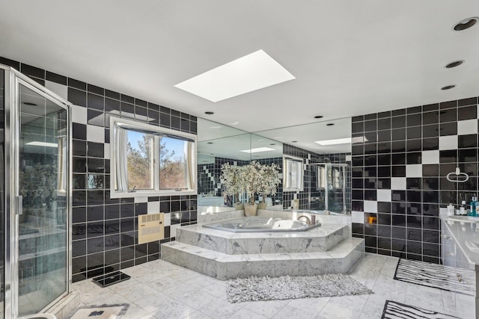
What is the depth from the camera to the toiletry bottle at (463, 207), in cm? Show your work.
Opposite edges: (462, 200), (463, 215)
Actual span parallel to the image plane ≈ 18.7 cm
Span in the image = √((463 − 462)² + (215 − 200)²) = 15 px
Focal length ≈ 250 px
Depth = focal length × actual span ÷ span in the image = 250 × 18.7 ÷ 15 = 311.7 cm
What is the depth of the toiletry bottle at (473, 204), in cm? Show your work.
Opposite edges: (473, 196), (472, 216)
Actual span parallel to the image plane ≈ 24.6 cm
Span in the image = √((473 − 472)² + (216 − 196)²) = 20 px
Depth = focal length × actual span ÷ span in the image = 250 × 24.6 ÷ 20 = 307.5 cm
